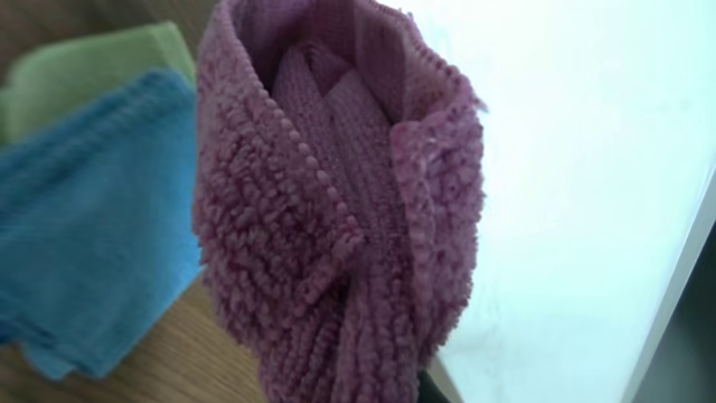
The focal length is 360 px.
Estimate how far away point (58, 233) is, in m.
0.162
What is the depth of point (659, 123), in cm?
27.0
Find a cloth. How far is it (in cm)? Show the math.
Location: (101, 250)
Opposite edges: (99, 99), (99, 376)
Apparent size = 376 - 99 = 277 px
Real size ≈ 14.6 cm
Distance from the camera = focal length × real size / apparent size = 360 × 14.6 / 277 = 19.0 cm
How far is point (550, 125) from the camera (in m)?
0.305
